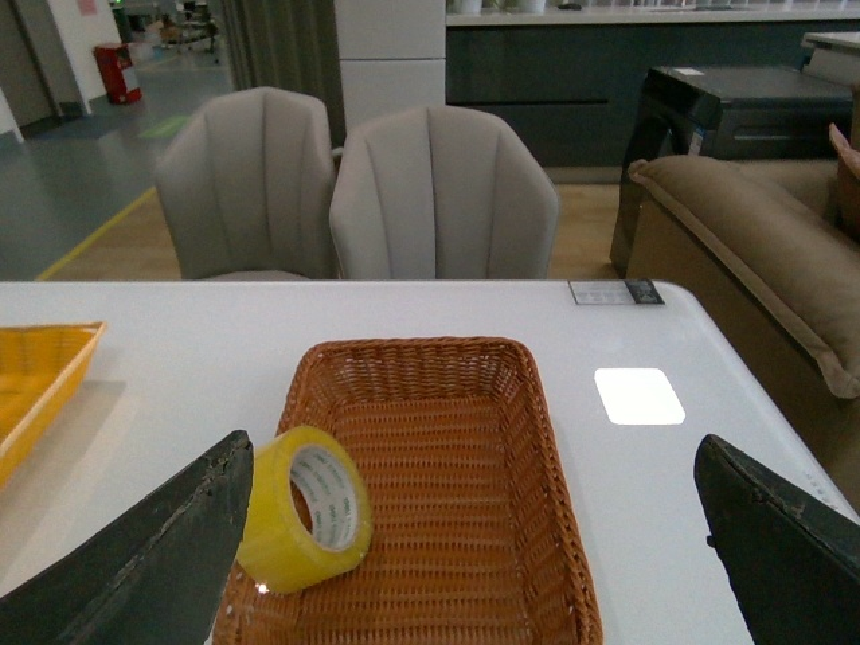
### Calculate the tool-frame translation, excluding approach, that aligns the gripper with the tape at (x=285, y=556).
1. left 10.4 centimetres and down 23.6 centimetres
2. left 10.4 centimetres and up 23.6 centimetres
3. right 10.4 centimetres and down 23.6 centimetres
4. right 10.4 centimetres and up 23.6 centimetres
1. left 10.4 centimetres and down 23.6 centimetres

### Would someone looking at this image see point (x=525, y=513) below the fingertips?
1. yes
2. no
1. yes

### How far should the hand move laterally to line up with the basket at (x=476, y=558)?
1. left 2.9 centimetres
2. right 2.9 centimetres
2. right 2.9 centimetres

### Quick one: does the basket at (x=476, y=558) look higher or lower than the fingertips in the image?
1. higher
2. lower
2. lower

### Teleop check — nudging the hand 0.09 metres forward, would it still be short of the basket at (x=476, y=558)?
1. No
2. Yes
2. Yes

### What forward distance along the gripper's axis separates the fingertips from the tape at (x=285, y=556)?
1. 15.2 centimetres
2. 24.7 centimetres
1. 15.2 centimetres

